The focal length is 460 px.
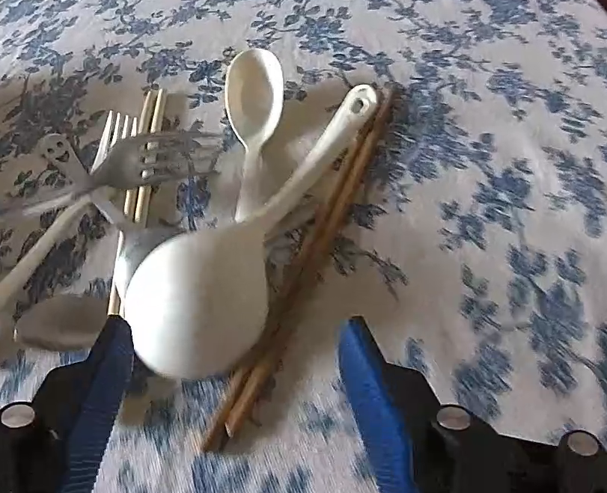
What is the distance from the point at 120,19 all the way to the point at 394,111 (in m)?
0.239

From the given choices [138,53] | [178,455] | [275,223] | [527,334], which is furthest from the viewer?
[138,53]

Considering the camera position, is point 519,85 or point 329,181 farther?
point 519,85

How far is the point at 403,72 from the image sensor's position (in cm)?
27.2

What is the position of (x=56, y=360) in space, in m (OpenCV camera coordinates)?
(-0.102, 0.050, 0.170)

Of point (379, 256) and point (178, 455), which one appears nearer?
point (178, 455)

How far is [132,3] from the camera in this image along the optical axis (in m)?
0.338

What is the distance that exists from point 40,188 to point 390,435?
22.3 cm

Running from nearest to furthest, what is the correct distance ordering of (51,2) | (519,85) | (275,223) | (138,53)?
(275,223) < (519,85) < (138,53) < (51,2)

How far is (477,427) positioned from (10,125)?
308mm

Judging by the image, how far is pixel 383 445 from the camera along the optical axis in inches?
3.39

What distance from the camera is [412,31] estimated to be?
0.301 metres

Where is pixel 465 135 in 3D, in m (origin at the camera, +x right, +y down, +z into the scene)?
(0.091, -0.060, 0.241)

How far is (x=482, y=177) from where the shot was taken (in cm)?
22.4

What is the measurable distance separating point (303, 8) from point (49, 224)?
0.242m

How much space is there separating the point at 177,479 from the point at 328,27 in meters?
0.293

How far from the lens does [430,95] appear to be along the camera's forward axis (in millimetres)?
260

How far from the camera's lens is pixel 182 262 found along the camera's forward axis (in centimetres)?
15.8

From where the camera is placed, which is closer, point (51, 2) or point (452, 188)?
point (452, 188)

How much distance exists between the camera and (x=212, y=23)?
0.310m

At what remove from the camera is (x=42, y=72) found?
285mm

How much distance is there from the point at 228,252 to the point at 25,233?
0.400 feet

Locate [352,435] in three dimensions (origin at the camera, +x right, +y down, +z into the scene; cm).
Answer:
(1.9, 6.9, 15.8)
